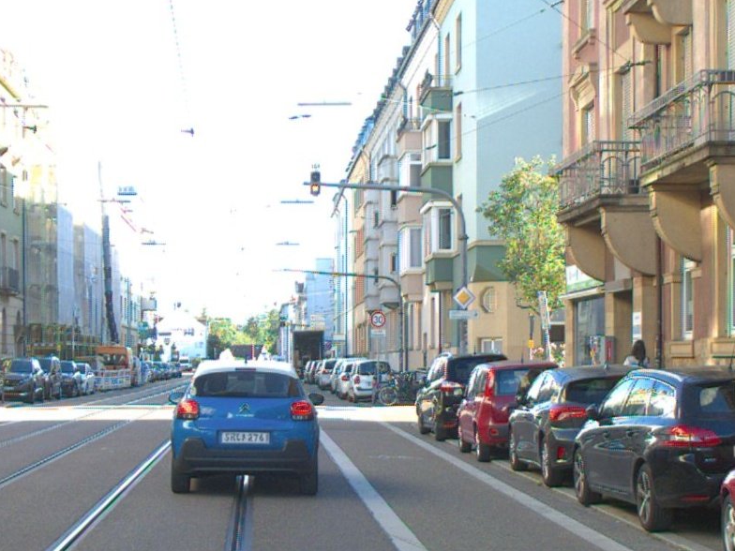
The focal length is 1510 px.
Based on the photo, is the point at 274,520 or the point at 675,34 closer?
the point at 274,520

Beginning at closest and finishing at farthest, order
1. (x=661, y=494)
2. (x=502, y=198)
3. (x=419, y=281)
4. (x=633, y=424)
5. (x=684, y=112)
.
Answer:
1. (x=661, y=494)
2. (x=633, y=424)
3. (x=684, y=112)
4. (x=502, y=198)
5. (x=419, y=281)

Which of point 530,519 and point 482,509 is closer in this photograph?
point 530,519

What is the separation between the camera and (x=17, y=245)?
3084 inches

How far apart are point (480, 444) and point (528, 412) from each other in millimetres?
3574

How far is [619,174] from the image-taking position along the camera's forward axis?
31.5 meters

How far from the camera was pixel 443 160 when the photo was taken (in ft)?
194

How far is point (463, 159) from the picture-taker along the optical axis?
184 feet

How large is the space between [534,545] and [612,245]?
16631 millimetres

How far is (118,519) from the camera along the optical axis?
14137 millimetres

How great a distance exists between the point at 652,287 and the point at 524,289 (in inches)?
779

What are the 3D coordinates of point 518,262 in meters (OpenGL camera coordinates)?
(4.82, 0.36, -48.72)

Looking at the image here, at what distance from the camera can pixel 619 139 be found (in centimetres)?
3153

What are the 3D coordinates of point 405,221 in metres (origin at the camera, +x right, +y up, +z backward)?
(1.74, 2.36, -69.75)

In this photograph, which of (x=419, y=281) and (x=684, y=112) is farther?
(x=419, y=281)

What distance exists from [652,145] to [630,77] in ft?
9.68

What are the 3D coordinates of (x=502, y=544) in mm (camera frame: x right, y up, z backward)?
(1155, -2201, -12921)

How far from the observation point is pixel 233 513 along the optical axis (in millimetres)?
14785

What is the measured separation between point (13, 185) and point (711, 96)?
59.0 metres

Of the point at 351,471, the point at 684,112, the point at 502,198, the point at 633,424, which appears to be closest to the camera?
the point at 633,424

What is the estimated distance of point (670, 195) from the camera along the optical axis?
2531 centimetres

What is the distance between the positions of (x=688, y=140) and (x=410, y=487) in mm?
7638

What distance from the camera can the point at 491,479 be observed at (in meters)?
20.0
